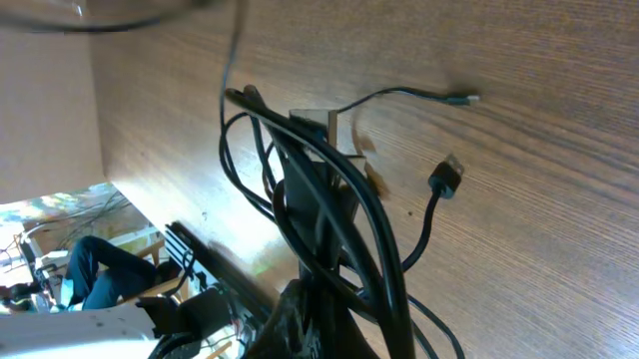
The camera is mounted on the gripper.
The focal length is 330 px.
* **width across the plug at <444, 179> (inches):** 1
